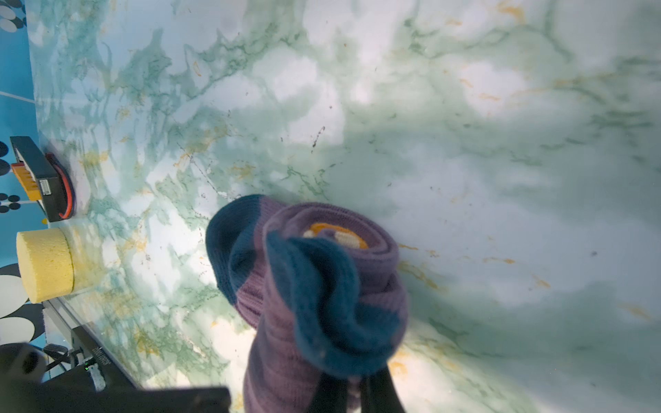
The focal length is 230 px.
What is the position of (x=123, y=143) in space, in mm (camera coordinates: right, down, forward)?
(-229, -54, 234)

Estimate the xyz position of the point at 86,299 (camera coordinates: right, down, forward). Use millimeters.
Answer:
(-378, 134, 333)

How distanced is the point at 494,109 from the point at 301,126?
0.299ft

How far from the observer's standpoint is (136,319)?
0.850 feet

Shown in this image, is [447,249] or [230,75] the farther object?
[230,75]

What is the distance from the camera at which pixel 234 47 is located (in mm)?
147

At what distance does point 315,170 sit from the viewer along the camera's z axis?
127mm

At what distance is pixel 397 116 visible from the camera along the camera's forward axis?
103mm

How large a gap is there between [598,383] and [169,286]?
288mm

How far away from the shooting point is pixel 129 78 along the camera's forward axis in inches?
8.49

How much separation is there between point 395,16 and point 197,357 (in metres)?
0.277

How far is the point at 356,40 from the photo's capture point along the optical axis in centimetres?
10.9

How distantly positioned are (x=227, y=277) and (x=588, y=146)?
18.1cm

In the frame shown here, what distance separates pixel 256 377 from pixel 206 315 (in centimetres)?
13.1

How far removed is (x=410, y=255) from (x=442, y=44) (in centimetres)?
8.4

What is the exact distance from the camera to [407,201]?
10.5 cm

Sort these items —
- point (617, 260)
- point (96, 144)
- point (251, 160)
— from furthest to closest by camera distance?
point (96, 144), point (251, 160), point (617, 260)

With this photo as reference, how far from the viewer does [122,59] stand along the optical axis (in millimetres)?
219

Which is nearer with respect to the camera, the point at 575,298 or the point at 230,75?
the point at 575,298

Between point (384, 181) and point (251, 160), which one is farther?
point (251, 160)

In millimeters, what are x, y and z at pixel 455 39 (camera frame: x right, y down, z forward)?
(42, -59, 90)

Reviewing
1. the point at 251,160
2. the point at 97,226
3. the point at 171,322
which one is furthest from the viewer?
the point at 97,226

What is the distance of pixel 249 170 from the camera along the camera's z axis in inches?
5.95
